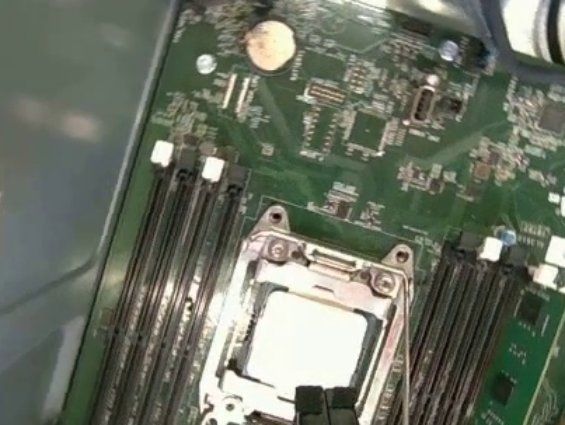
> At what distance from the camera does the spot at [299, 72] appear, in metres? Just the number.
0.229
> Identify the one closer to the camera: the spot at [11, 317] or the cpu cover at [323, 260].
spot at [11, 317]
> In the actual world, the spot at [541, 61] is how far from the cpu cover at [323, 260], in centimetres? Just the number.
12.4
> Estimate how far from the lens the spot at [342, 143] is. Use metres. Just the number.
0.232
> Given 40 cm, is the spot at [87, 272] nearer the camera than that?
Yes
